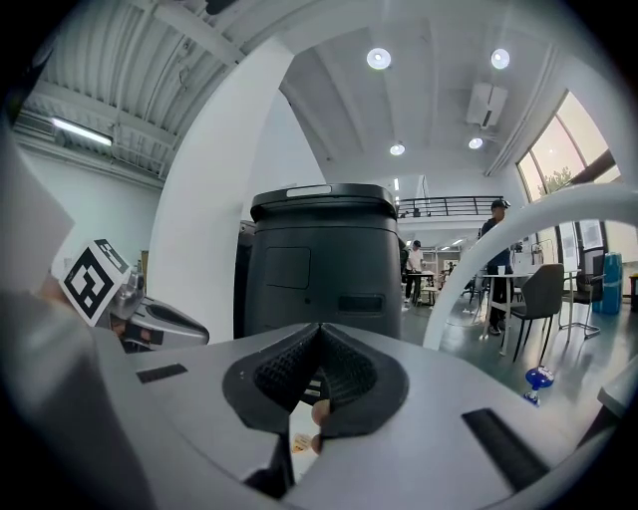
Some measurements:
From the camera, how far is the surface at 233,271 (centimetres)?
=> 44.8
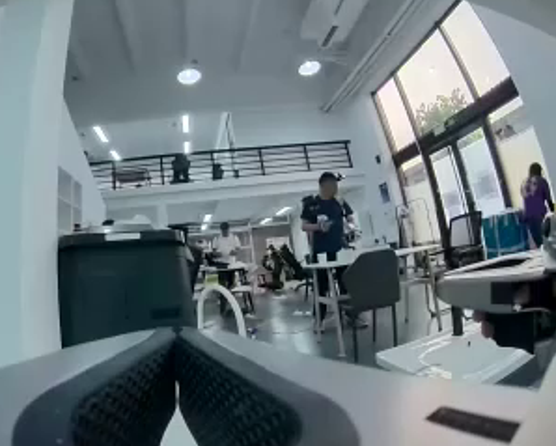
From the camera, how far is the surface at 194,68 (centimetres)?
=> 567.5
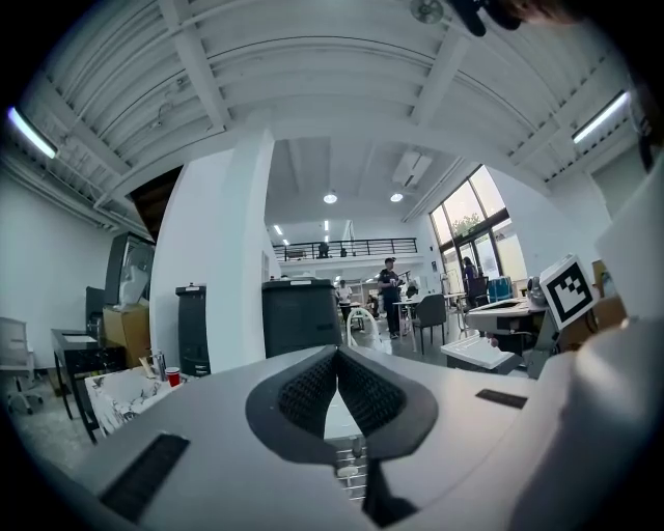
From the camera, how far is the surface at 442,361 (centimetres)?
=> 157.1
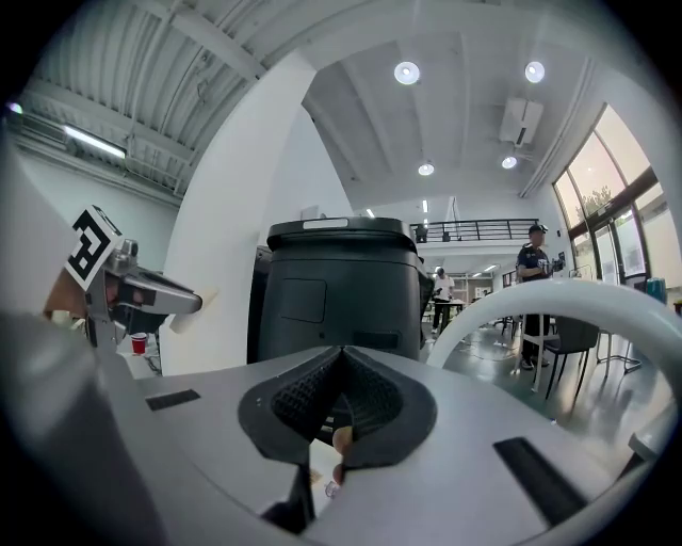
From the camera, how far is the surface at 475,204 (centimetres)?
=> 456.9
